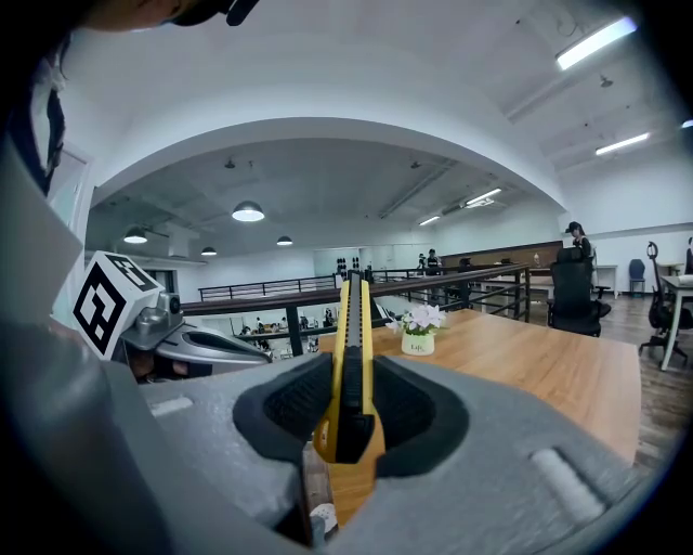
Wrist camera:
Seen from the camera, the knife at (353, 347) lies at a depth of 0.11 m.
Along the camera's viewing axis, the surface at (428, 228) is 5.72 m out.
From the lens, the surface at (406, 383) is about 0.07 m away.
Of the surface at (436, 321) and the surface at (329, 150), the one with the larger depth is the surface at (329, 150).
